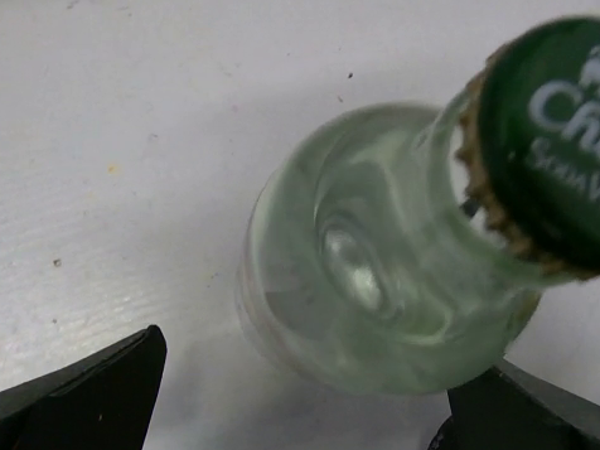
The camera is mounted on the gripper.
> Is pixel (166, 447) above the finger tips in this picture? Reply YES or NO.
NO
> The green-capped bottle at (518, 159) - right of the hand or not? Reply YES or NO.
YES
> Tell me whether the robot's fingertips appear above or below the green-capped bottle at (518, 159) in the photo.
below
